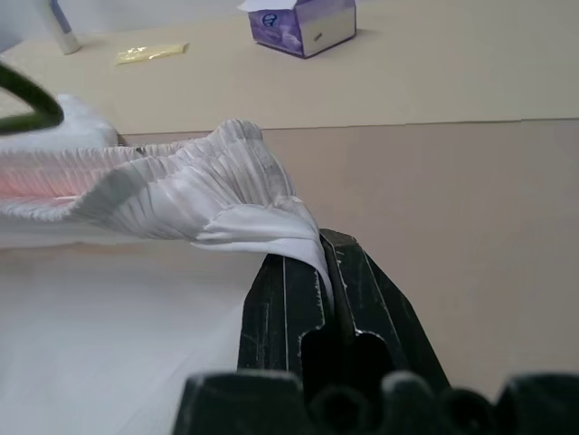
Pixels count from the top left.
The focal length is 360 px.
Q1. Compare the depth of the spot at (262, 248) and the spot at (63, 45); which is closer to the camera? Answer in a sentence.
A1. Between the spot at (262, 248) and the spot at (63, 45), the one closer to the camera is the spot at (262, 248).

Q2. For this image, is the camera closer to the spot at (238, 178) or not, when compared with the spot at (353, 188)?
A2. Yes

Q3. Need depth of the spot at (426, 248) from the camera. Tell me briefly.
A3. The depth at the spot at (426, 248) is 22.1 cm.

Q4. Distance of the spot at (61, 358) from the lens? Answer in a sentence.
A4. The spot at (61, 358) has a depth from the camera of 17.1 cm.

